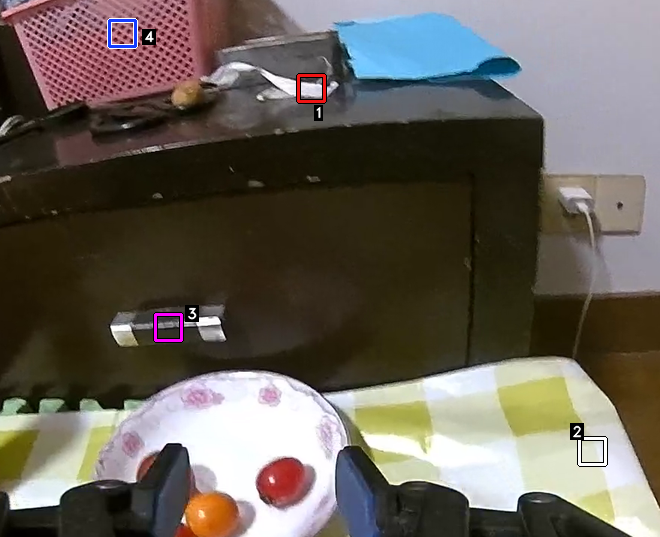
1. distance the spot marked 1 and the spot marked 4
Roughly 25.6 cm.
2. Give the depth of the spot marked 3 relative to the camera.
Roughly 41.0 cm.
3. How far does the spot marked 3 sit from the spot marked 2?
Roughly 32.6 cm.
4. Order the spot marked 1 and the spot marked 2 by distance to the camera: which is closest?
The spot marked 2.
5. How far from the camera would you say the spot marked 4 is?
Roughly 54.8 cm.
